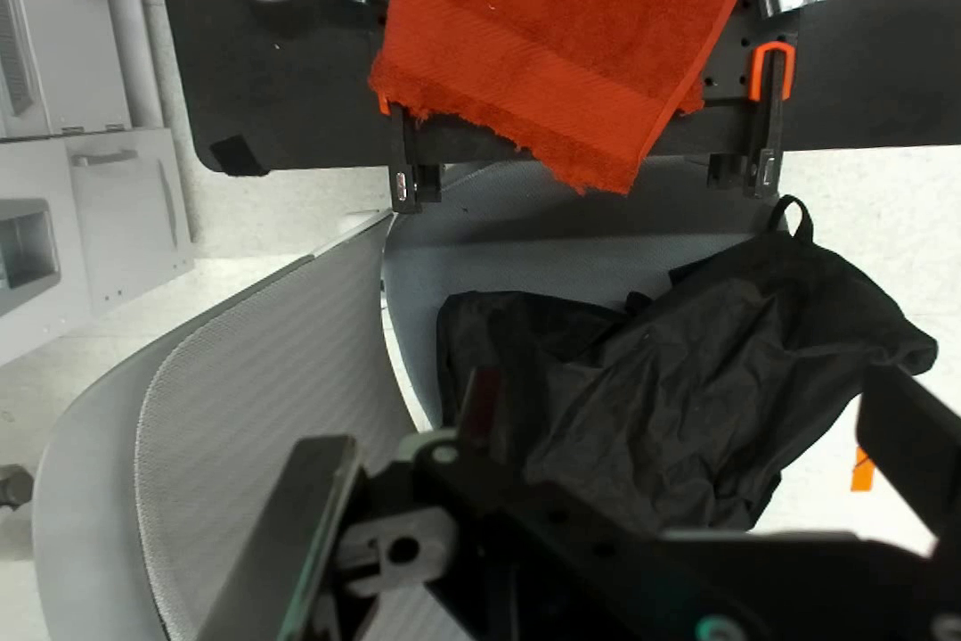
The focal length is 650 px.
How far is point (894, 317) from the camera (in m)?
0.610
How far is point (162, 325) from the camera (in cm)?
127.3
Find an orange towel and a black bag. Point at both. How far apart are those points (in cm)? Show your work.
Orange towel: at (564, 72), depth ~ 45.9 cm
Black bag: at (666, 399), depth ~ 63.1 cm
Difference in the image plane ~ 26.9 cm
Depth difference = 63.1 - 45.9 = 17.2 cm
Straight-line distance = sqrt(difference in the image plane**2 + depth difference**2) = sqrt(26.9**2 + 17.2**2) = 31.9 cm
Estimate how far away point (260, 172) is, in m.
0.498
